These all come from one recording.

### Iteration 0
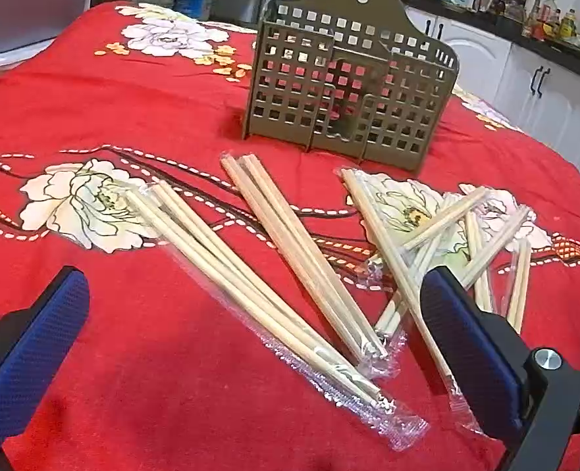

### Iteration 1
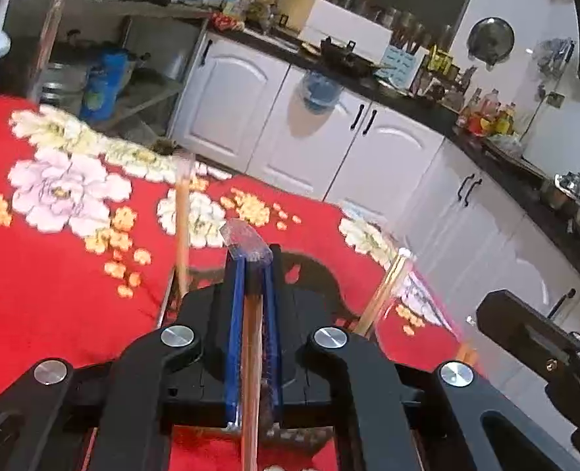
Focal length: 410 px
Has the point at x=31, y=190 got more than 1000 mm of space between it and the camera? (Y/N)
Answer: N
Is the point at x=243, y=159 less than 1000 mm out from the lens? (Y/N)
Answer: N
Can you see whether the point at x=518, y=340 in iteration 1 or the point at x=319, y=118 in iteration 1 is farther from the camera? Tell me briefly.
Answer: The point at x=319, y=118 in iteration 1 sits farther back.
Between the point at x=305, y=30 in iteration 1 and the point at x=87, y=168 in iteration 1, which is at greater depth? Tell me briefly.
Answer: My answer is the point at x=305, y=30 in iteration 1.
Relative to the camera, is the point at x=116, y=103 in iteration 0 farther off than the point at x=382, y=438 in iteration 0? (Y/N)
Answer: Y
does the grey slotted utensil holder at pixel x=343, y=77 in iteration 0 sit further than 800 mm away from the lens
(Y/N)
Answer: N
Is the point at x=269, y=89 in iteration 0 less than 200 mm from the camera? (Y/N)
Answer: N
